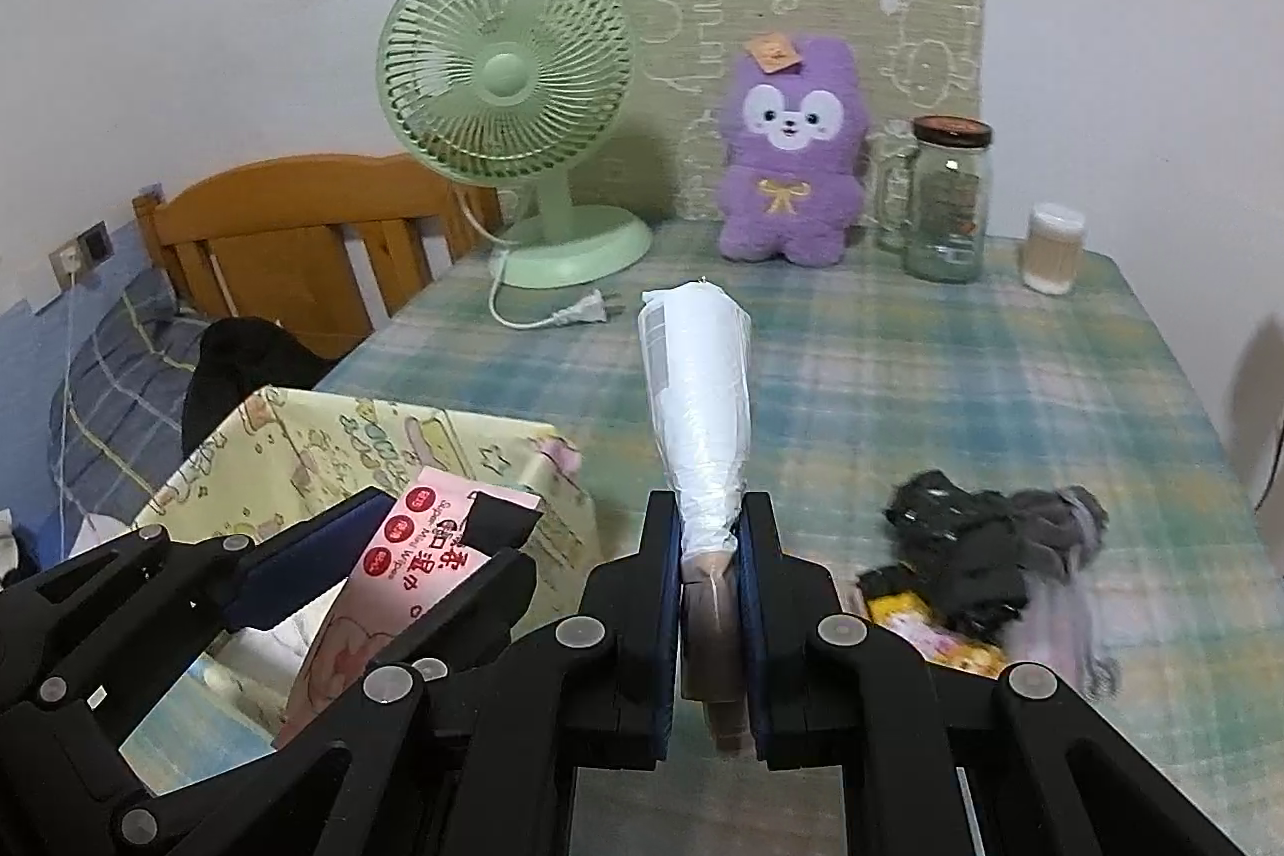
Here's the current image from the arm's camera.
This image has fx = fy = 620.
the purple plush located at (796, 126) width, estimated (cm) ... 12
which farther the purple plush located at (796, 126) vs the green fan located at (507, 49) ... purple plush
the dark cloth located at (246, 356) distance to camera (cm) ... 71
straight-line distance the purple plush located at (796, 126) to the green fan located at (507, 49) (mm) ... 258
